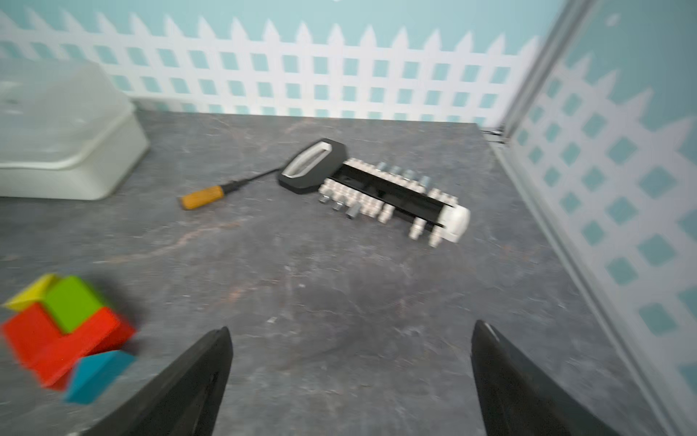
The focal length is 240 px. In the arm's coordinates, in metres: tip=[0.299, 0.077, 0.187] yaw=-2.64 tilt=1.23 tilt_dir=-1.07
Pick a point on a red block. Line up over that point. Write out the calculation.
Red block: at (102, 333)
Where the gripper would land: (338, 413)
Error right in the picture ≈ -0.228 m
Error up in the picture ≈ 0.050 m
Picture right, in the arm's axes = (cos(yaw), sin(yaw)) = (cos(-2.64), sin(-2.64)) = (-0.877, -0.481)
Picture up, in the arm's axes = (-sin(yaw), cos(yaw)) = (0.481, -0.877)
Move = error right * picture right + error up * picture up = -0.228 * (-0.877, -0.481) + 0.050 * (0.481, -0.877) = (0.224, 0.066) m
Goal = tip + move = (0.299, 0.077) + (0.224, 0.066) = (0.523, 0.143) m
Length of the move = sqrt(0.224^2 + 0.066^2) = 0.234 m
Lined up before moving (within 0.02 m)? 0.234 >= 0.02, so no
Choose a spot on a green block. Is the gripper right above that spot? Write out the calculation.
Green block: at (71, 302)
Where the gripper would land: (338, 413)
Error right in the picture ≈ -0.276 m
Error up in the picture ≈ 0.076 m
Picture right, in the arm's axes = (cos(yaw), sin(yaw)) = (cos(-2.64), sin(-2.64)) = (-0.877, -0.481)
Picture up, in the arm's axes = (-sin(yaw), cos(yaw)) = (0.481, -0.877)
Move = error right * picture right + error up * picture up = -0.276 * (-0.877, -0.481) + 0.076 * (0.481, -0.877) = (0.279, 0.066) m
Goal = tip + move = (0.299, 0.077) + (0.279, 0.066) = (0.578, 0.143) m
Length of the move = sqrt(0.279^2 + 0.066^2) = 0.287 m
Lined up (within 0.02 m)? 0.287 >= 0.02, so no
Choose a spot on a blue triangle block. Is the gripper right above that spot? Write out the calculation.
Blue triangle block: at (98, 370)
Where the gripper would land: (338, 413)
Error right in the picture ≈ -0.219 m
Error up in the picture ≈ 0.023 m
Picture right, in the arm's axes = (cos(yaw), sin(yaw)) = (cos(-2.64), sin(-2.64)) = (-0.877, -0.481)
Picture up, in the arm's axes = (-sin(yaw), cos(yaw)) = (0.481, -0.877)
Move = error right * picture right + error up * picture up = -0.219 * (-0.877, -0.481) + 0.023 * (0.481, -0.877) = (0.203, 0.085) m
Goal = tip + move = (0.299, 0.077) + (0.203, 0.085) = (0.502, 0.162) m
Length of the move = sqrt(0.203^2 + 0.085^2) = 0.220 m
Lined up (within 0.02 m)? 0.220 >= 0.02, so no
